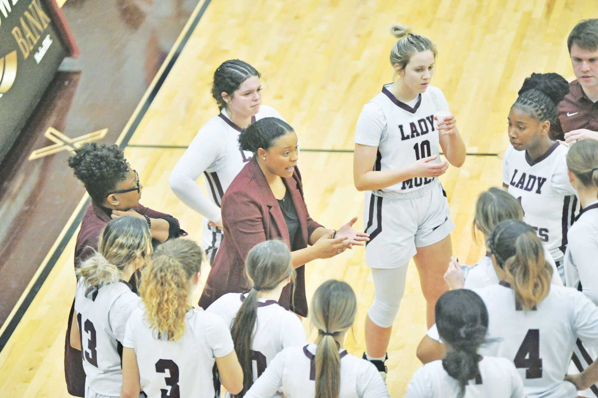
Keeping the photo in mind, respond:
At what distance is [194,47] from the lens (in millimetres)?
14031

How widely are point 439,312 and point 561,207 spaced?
2007 mm

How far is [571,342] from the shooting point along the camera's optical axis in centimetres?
502

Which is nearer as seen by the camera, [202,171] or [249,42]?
[202,171]

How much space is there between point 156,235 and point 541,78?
1.80m

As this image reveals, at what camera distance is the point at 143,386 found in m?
5.33

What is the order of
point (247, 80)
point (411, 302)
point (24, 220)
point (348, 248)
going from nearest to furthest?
point (348, 248) < point (247, 80) < point (411, 302) < point (24, 220)

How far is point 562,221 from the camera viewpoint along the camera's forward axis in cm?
652

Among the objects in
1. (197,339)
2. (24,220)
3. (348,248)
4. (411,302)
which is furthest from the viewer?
(24,220)

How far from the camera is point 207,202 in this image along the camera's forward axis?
7.75 m

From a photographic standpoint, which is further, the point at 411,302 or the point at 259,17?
the point at 259,17

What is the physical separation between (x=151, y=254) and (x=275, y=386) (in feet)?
2.96

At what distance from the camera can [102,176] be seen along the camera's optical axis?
6.25 meters

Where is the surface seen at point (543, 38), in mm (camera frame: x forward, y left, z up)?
(13164, -2022, 1332)

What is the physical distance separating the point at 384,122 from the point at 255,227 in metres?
1.09

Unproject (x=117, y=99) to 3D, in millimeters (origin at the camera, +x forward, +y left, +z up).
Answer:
(13039, 1484, 819)

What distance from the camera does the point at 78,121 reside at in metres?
12.6

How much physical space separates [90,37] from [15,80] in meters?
2.15

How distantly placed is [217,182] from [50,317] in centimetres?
198

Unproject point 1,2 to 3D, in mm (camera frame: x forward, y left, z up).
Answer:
(11828, 2217, 1459)

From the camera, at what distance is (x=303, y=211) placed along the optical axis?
6723 mm

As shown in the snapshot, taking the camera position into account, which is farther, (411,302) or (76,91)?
(76,91)

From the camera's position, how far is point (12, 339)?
8961mm
